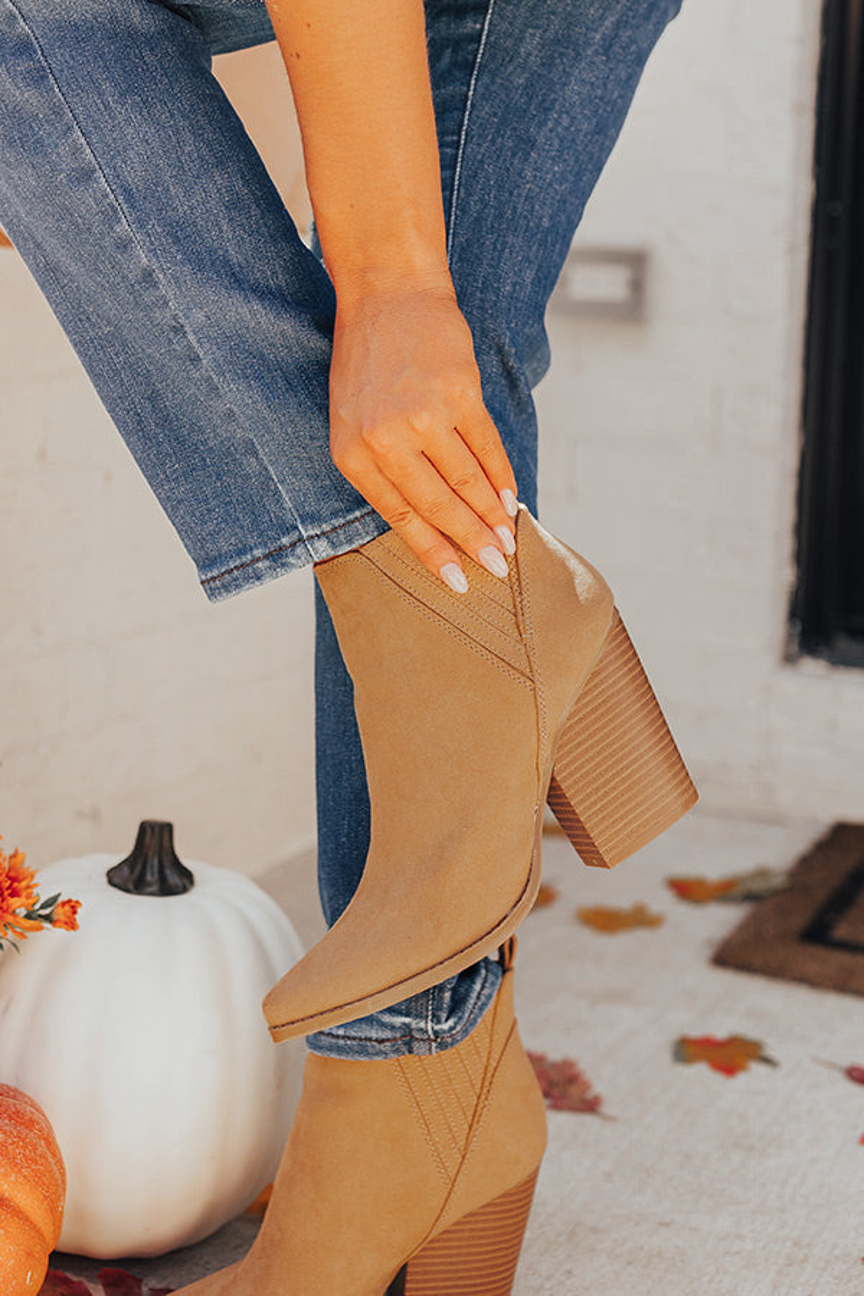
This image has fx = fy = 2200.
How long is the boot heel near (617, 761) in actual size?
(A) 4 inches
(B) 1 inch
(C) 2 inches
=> A
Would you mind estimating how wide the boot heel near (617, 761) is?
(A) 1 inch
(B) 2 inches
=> B
